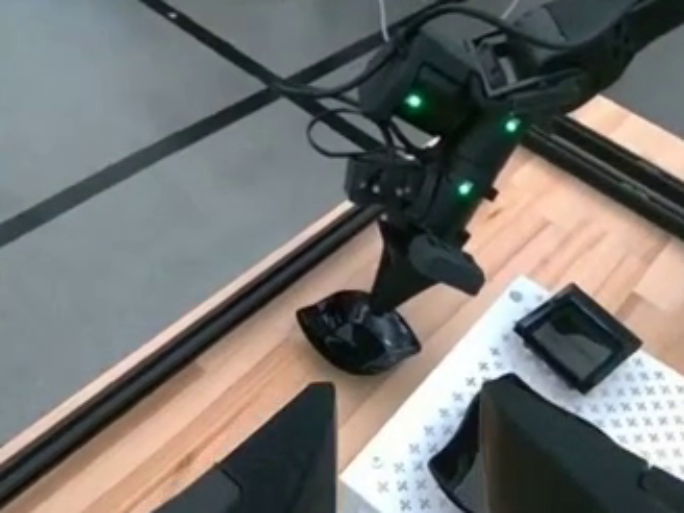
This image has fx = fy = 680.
Estimate depth: the point at 393,384. Use a full sentence.

Seen from the camera, the point at 393,384 lies at a depth of 58.0 cm.

The point at 466,353 from the point at 589,174, distance? Use a full sentence.

The direct distance between the point at 466,353 and the point at 589,174 works out to 44.6 cm.

How far is the point at 307,32 from me, looking through this camera? Use a full sentence.

As far as I can tell, the point at 307,32 is 258.0 cm from the camera.

camera to the point at 51,305 distance pls
Use a full sentence.

Looking through the camera, the point at 51,305 is about 160.0 cm away.

